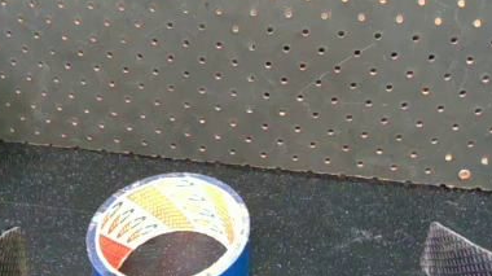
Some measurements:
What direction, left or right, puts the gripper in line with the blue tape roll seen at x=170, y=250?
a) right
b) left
b) left

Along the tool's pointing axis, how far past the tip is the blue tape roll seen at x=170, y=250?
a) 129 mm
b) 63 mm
a) 129 mm

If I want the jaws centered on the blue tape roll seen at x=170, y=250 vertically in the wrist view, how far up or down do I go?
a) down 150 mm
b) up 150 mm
a) down 150 mm

